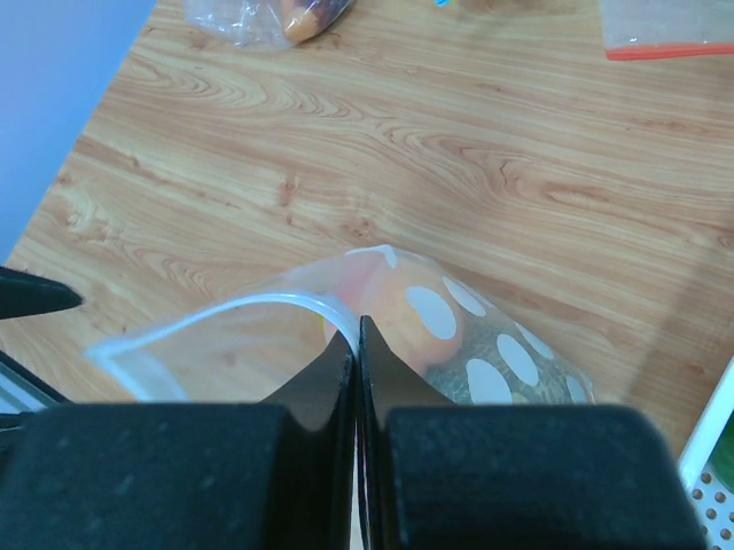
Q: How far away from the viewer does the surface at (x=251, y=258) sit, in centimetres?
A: 43.3 cm
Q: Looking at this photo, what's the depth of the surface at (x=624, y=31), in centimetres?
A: 31.2 cm
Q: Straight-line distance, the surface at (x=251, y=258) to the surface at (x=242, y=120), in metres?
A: 0.163 m
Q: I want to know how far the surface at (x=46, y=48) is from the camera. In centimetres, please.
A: 53.8 cm
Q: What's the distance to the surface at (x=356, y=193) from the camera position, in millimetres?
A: 420 mm
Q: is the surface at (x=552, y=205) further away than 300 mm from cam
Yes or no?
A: yes
